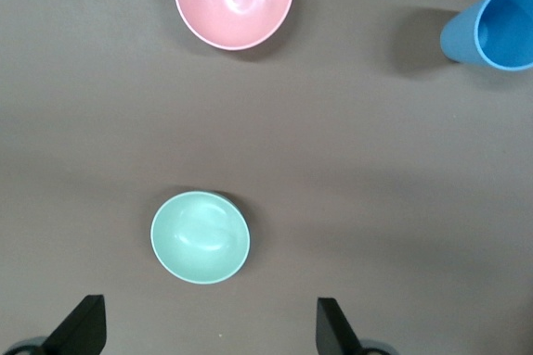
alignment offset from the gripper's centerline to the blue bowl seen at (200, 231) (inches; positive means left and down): [1.7, 2.7]
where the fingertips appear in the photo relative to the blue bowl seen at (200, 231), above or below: below
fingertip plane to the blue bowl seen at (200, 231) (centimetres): 36.8
